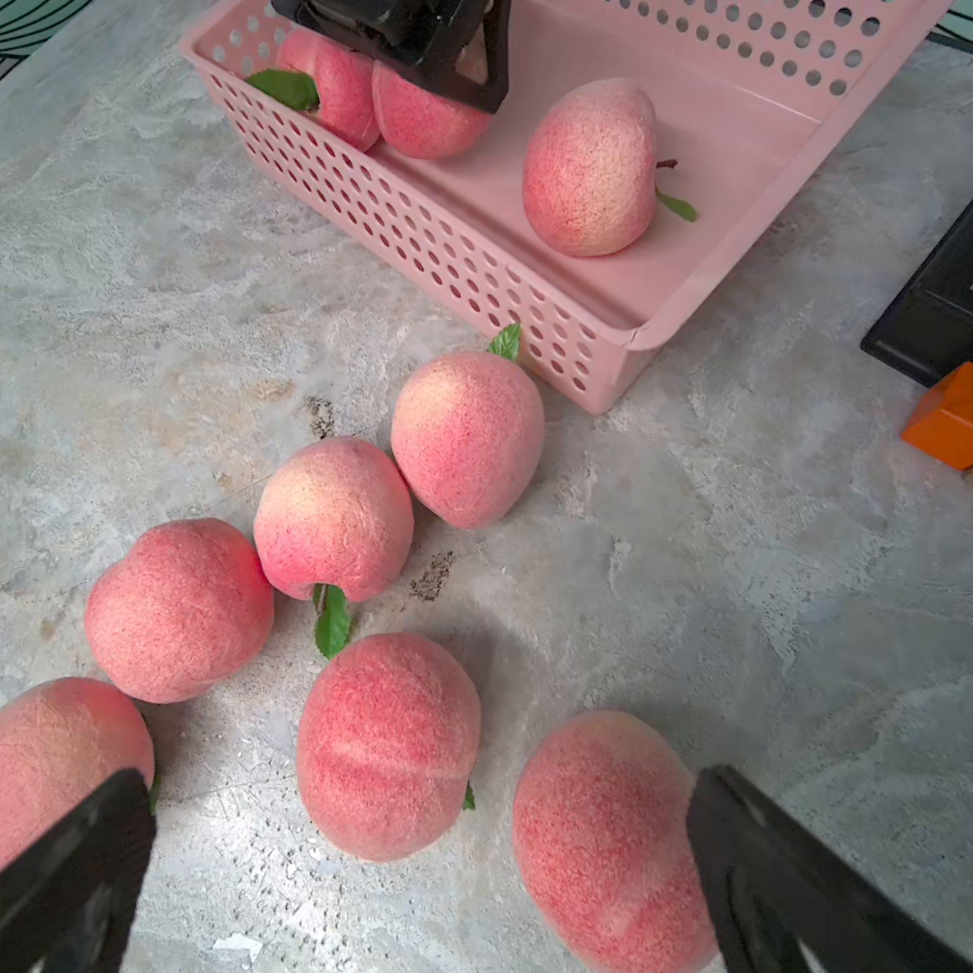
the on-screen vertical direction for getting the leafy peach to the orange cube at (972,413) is down
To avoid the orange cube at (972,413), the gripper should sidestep left.
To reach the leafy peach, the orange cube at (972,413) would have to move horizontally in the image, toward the left.
